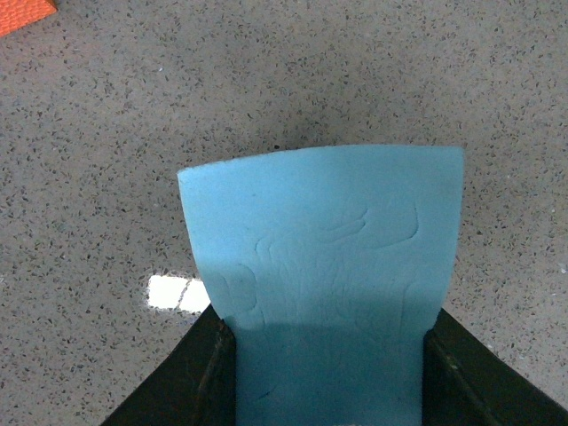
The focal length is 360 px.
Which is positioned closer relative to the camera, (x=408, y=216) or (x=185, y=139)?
(x=408, y=216)

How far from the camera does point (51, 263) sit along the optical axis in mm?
206

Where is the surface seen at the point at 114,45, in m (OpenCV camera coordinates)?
(-0.100, -0.101, 0.206)

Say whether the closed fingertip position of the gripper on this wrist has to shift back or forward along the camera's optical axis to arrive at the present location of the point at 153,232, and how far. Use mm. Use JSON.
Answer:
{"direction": "forward", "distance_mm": 108}

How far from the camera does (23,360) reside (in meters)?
0.206

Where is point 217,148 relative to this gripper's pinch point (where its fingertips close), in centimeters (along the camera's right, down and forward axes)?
(-5.0, -6.0, 11.1)

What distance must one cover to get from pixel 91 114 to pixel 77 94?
1.4 cm

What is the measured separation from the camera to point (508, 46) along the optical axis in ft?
0.738

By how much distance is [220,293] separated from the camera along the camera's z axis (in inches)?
2.97

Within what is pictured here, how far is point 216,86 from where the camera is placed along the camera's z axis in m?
0.212

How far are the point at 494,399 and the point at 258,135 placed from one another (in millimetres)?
182

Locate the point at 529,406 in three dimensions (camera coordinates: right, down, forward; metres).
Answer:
(0.041, 0.031, 0.058)

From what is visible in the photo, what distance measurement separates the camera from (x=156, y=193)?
0.210 meters

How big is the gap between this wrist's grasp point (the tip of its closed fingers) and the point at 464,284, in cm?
16.4

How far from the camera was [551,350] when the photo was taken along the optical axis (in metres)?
0.230

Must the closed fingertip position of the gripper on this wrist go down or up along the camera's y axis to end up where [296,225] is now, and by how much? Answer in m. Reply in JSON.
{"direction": "up", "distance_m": 0.017}

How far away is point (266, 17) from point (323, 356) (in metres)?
0.205

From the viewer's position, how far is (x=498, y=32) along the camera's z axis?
22.4cm

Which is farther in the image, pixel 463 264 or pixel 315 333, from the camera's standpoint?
pixel 463 264

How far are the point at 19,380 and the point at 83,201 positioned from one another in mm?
112

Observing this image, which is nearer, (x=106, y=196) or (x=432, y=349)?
(x=432, y=349)

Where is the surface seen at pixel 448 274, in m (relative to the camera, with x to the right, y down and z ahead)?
(0.034, 0.012, 0.073)

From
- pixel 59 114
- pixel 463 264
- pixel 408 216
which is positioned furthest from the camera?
pixel 463 264

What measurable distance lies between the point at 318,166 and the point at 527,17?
245mm

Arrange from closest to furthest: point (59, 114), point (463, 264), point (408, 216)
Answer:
point (408, 216), point (59, 114), point (463, 264)

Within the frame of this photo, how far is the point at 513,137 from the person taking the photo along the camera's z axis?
0.226 meters

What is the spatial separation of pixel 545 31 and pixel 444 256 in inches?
9.51
